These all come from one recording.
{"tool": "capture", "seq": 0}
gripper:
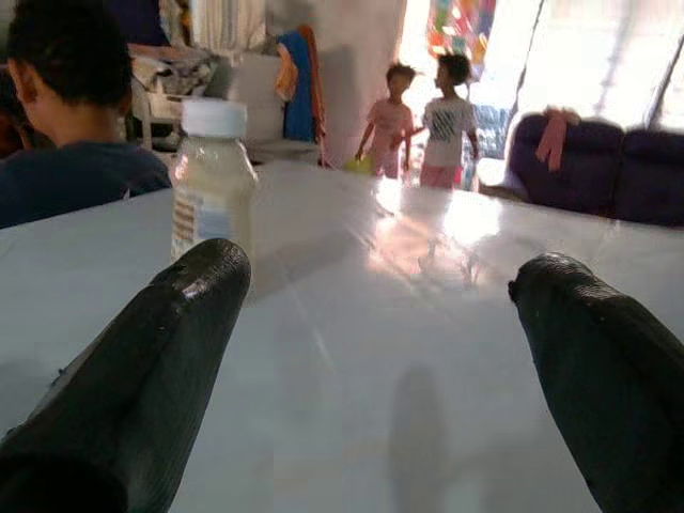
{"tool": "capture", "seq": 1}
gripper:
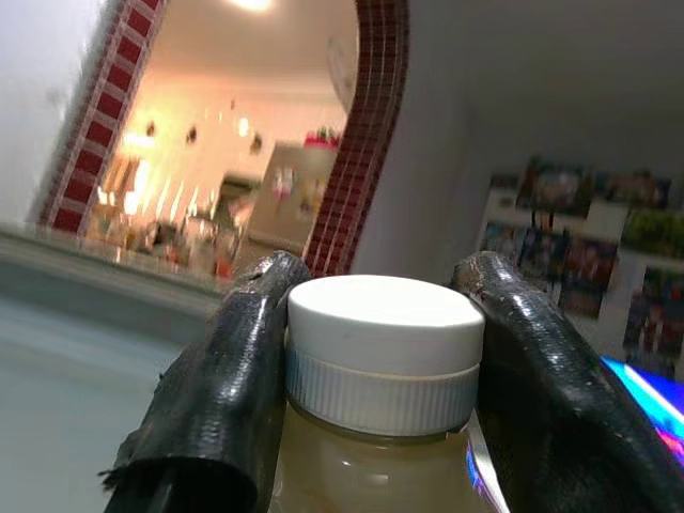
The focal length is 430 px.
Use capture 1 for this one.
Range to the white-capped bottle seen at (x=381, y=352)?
Around 6.4cm.
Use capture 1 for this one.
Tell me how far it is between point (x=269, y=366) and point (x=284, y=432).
Around 1.4cm.
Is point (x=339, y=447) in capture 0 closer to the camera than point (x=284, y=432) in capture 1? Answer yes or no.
No.
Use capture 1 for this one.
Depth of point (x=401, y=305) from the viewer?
Around 7.4cm.
